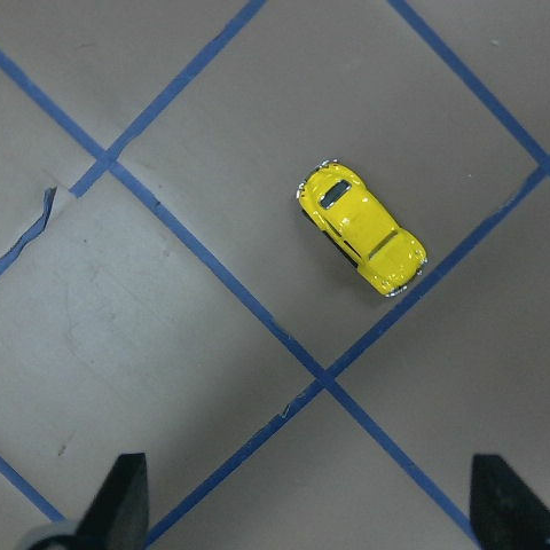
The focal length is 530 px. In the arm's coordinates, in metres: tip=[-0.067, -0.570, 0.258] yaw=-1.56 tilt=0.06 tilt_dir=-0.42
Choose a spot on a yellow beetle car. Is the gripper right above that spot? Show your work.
Yellow beetle car: at (389, 257)
Spot straight below the gripper: (273, 329)
Offset right in the picture: about 0.084 m
Offset up in the picture: about 0.056 m
Picture right, in the arm's axes = (cos(yaw), sin(yaw)) = (cos(-1.56), sin(-1.56)) = (0.011, -1.000)
Picture up, in the arm's axes = (-sin(yaw), cos(yaw)) = (1.000, 0.011)
Move = offset right * picture right + offset up * picture up = 0.084 * (0.011, -1.000) + 0.056 * (1.000, 0.011) = (0.057, -0.083) m
Goal = tip + move = (-0.067, -0.570) + (0.057, -0.083) = (-0.010, -0.653) m
Distance to move = sqrt(0.057^2 + (-0.083)^2) = 0.101 m
Lined up (within 0.02 m)? 0.101 >= 0.02, so no
